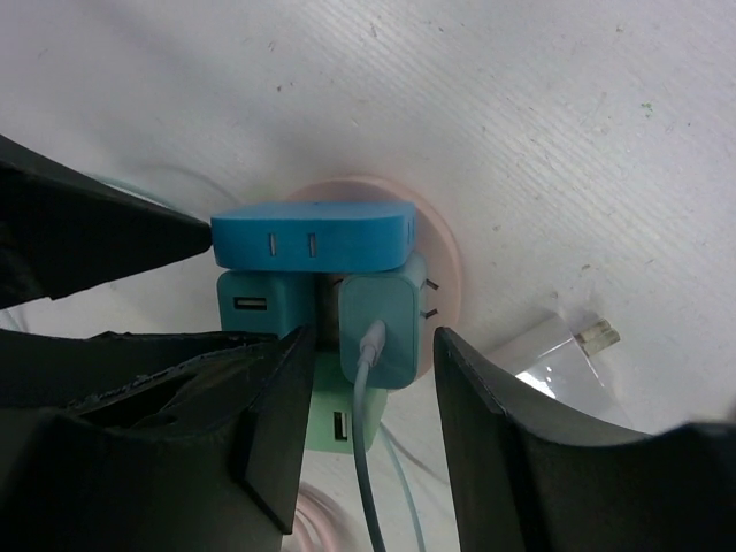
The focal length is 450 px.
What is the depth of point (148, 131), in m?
0.221
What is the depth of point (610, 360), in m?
0.212
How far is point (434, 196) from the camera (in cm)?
20.6
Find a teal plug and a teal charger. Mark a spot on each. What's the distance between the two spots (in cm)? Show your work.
Teal plug: at (330, 407), depth ≈ 16.1 cm
Teal charger: at (389, 296), depth ≈ 14.6 cm
Gap across the image ≈ 4.5 cm
Depth gap = 16.1 - 14.6 = 1.5 cm
Straight-line distance = sqrt(gap across the image^2 + depth gap^2) = sqrt(4.5^2 + 1.5^2) = 4.7 cm
